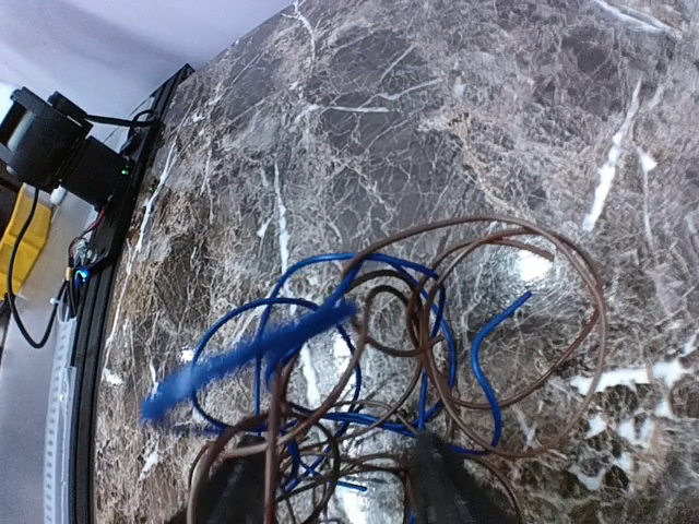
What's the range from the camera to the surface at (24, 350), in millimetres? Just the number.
396
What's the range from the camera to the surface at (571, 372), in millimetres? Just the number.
99
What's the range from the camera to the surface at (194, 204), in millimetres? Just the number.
256
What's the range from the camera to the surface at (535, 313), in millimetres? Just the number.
113
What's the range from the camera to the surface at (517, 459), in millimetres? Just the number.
97
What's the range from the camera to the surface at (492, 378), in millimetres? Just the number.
113
